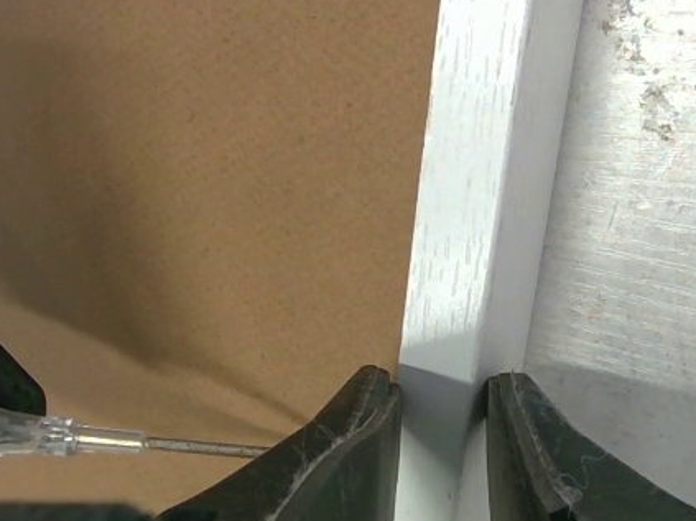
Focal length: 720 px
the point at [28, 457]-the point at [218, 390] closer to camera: point at [218, 390]
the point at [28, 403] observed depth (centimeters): 18.1
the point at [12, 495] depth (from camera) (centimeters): 26.5
